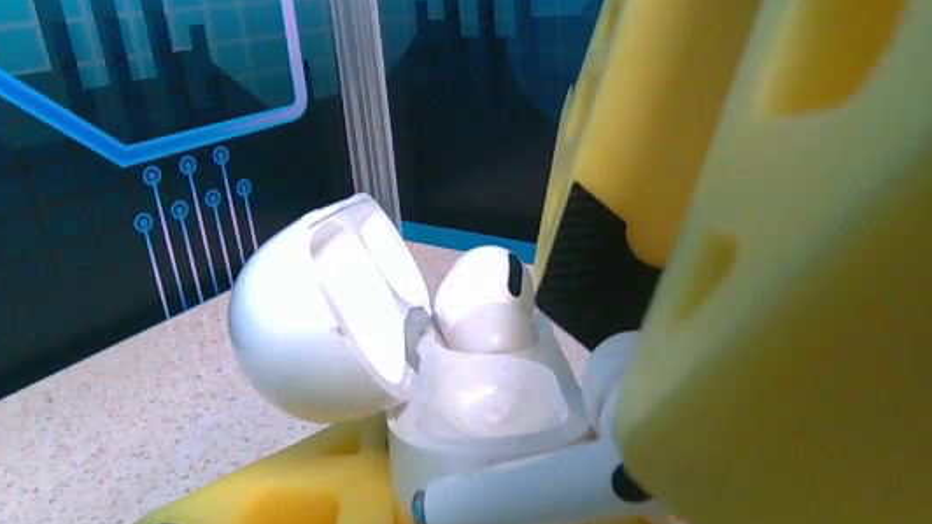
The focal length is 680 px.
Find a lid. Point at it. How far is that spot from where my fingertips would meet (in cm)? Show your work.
Where the fingertips would meet: at (492, 456), depth ≈ 9.3 cm
Lid: at (295, 316), depth ≈ 6.8 cm
Forward = object depth - fingertip depth = 6.8 - 9.3 = -2.5 cm
Right of the fingertips ≈ -2.0 cm
Down from the fingertips ≈ -2.3 cm
Total distance = √(forward² + right² + down²) = √((-2.5)² + (-2.0)² + (-2.3)²) = 3.9 cm
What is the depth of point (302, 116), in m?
0.749
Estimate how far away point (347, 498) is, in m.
0.070
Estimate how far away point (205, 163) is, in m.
0.660
